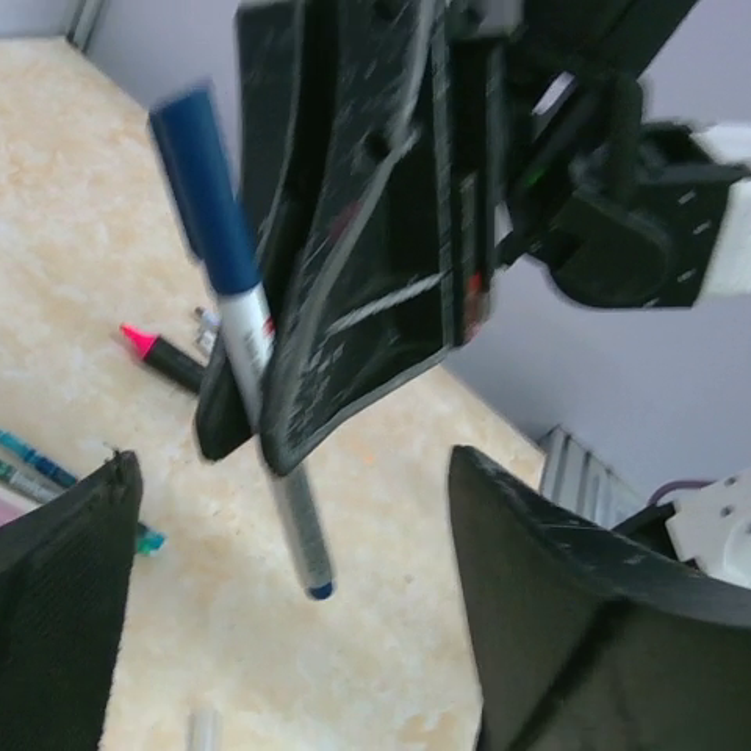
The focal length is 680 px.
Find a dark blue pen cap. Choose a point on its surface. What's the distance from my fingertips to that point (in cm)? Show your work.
Where the fingertips would meet: at (299, 463), depth ~ 14.9 cm
Dark blue pen cap: at (183, 124), depth ~ 12.2 cm
Ahead = object depth - fingertip depth = 12.2 - 14.9 = -2.7 cm
Right of the fingertips ~ -2.1 cm
Down from the fingertips ~ -6.5 cm
Total distance = sqrt(ahead**2 + right**2 + down**2) = sqrt((-2.7)**2 + (-2.1)**2 + (-6.5)**2) = 7.3 cm
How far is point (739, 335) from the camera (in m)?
0.656
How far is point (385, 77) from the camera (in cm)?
16.2
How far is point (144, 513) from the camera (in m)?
0.412
